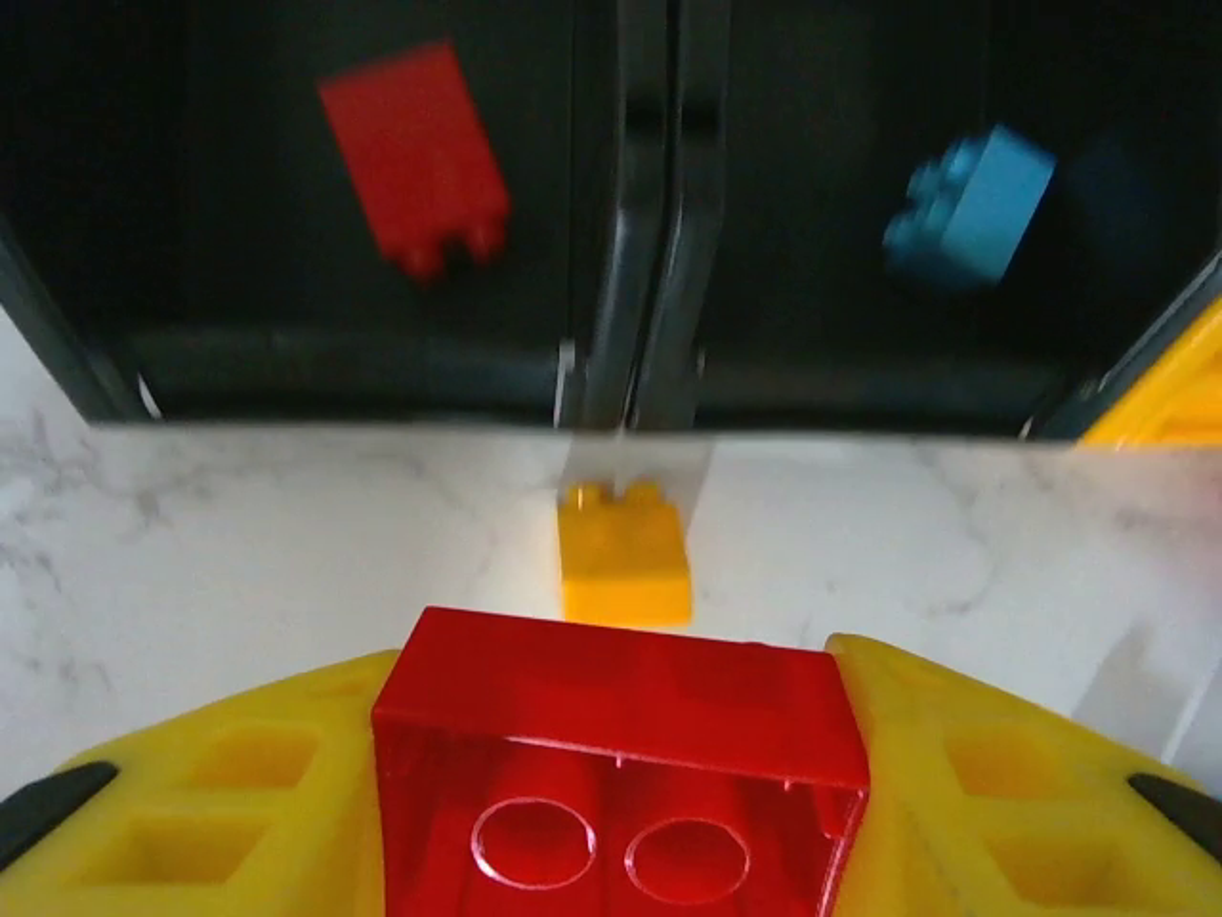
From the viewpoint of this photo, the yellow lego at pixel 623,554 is 18.5 cm away.
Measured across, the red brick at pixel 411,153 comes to 3.2 cm.
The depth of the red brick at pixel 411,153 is 16.8 cm.
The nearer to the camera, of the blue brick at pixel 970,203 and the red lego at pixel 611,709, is the red lego.
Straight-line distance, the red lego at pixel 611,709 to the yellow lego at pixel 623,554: 11.5 cm.
